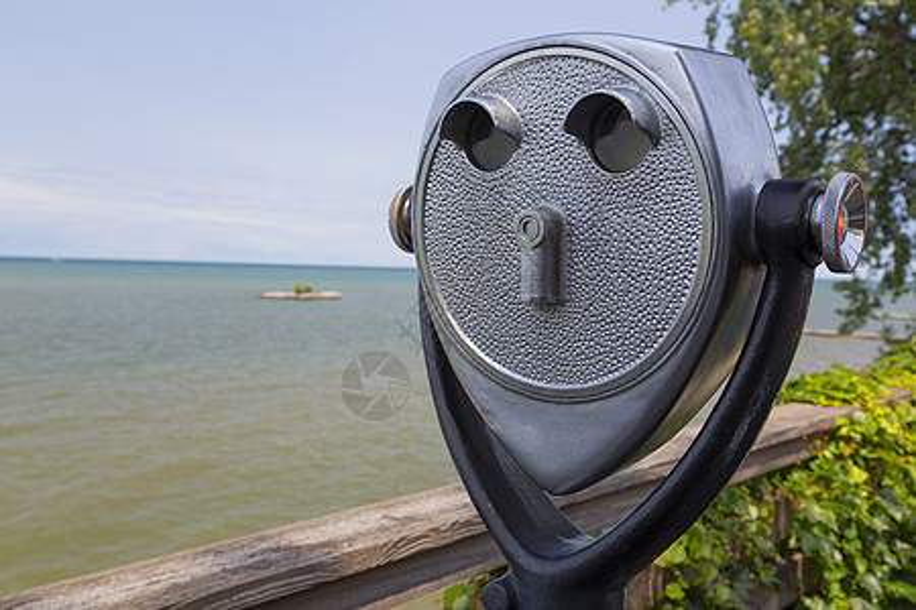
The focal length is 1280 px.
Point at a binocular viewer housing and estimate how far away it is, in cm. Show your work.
Position in the image: (597, 238)
Edge pixels: (548, 491), (642, 39)
Size in the image = √((642 - 548)² + (491 - 39)²) = 462 px
Actual size ≈ 43.2 cm
Depth = focal length × actual size / size in the image = 1280 × 43.2 / 462 = 119.7 cm
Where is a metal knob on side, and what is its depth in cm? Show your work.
Position in the image: (839, 222)
Edge pixels: (837, 271), (843, 173)
Size in the image = √((843 - 837)² + (271 - 173)²) = 98 px
Actual size ≈ 8.8 cm
Depth = focal length × actual size / size in the image = 1280 × 8.8 / 98 = 114.9 cm
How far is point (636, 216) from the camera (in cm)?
117.1
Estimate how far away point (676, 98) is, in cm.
114.3
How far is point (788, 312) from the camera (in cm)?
119.2
